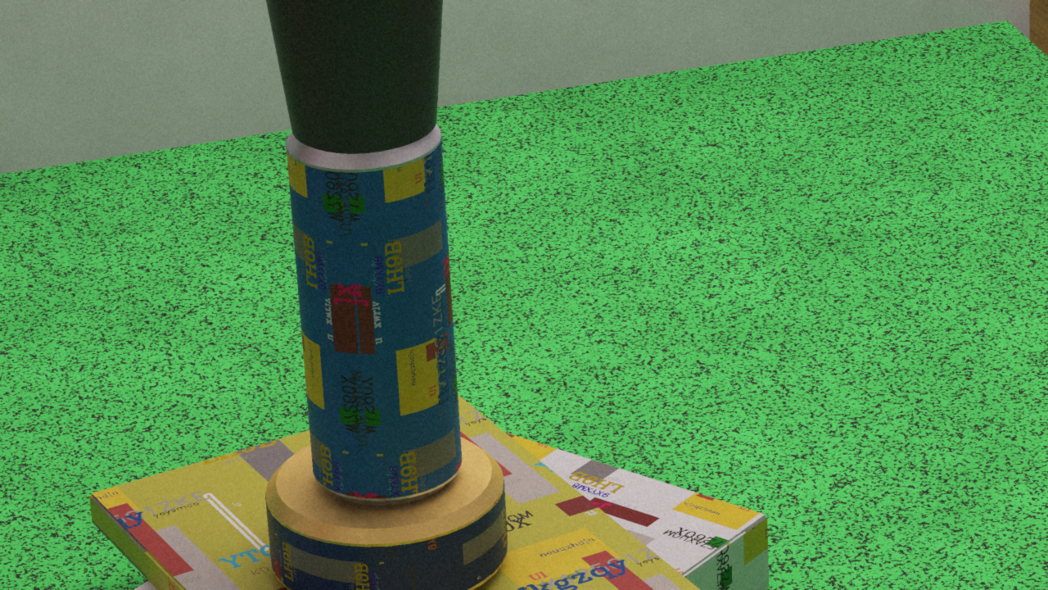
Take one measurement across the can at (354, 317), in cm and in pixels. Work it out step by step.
Physical span ≈ 5.3 cm
Edges: (300, 321), (452, 311)
Apparent span = sqrt((452 - 300)^2 + (321 - 311)^2) = 152 px
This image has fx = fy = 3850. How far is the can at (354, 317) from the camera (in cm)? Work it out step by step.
Distance = focal length * physical span / apparent span = 3850 * 5.3 / 152 = 134.2 cm
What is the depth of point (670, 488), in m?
1.449
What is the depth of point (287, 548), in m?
1.352
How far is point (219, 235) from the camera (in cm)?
175.3
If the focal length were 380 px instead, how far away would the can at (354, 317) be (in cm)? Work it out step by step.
Distance = focal length * physical span / apparent span = 380 * 5.3 / 152 = 13.2 cm
